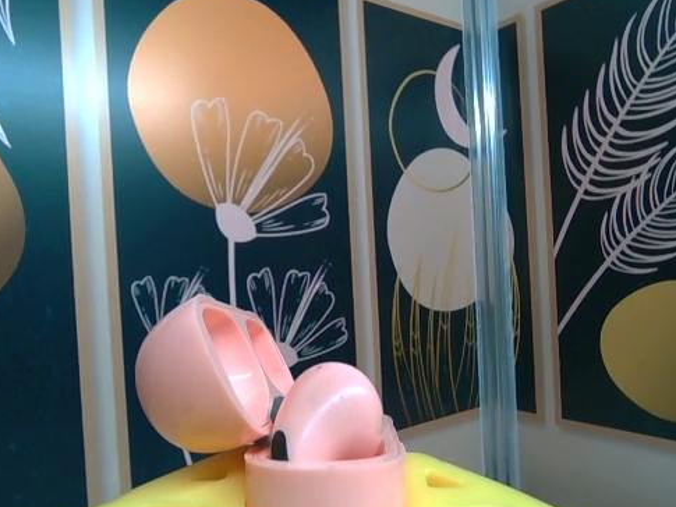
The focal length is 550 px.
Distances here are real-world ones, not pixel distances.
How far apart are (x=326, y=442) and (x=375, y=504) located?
1.1cm

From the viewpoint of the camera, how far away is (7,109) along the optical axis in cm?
50.8

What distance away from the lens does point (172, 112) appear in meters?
0.606

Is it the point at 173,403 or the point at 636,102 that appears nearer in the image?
the point at 173,403

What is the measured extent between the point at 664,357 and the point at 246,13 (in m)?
0.681

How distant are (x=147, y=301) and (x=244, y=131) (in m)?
0.232

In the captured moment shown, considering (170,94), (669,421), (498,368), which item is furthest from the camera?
(498,368)

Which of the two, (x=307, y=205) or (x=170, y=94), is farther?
(x=307, y=205)

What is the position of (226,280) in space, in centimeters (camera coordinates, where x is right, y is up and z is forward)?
(-12.9, -3.2, 63.4)

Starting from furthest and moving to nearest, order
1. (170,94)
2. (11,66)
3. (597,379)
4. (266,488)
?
1. (597,379)
2. (170,94)
3. (11,66)
4. (266,488)

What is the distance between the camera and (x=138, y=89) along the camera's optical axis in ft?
1.921

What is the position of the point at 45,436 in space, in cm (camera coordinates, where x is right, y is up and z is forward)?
(-28.0, -17.5, 50.8)

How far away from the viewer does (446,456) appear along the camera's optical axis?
83.9 cm

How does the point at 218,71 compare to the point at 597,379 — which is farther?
the point at 597,379

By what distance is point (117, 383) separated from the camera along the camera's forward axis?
55.3cm

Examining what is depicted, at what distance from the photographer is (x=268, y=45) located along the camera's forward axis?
686 millimetres

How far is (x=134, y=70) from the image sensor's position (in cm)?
58.4

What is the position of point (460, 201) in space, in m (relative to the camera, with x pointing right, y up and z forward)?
(0.195, 0.082, 0.888)

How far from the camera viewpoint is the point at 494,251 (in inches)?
35.09

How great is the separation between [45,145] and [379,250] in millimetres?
436

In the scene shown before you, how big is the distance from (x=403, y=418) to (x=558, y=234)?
0.355 meters

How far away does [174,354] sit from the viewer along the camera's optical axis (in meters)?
0.074

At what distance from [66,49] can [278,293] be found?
1.128 feet
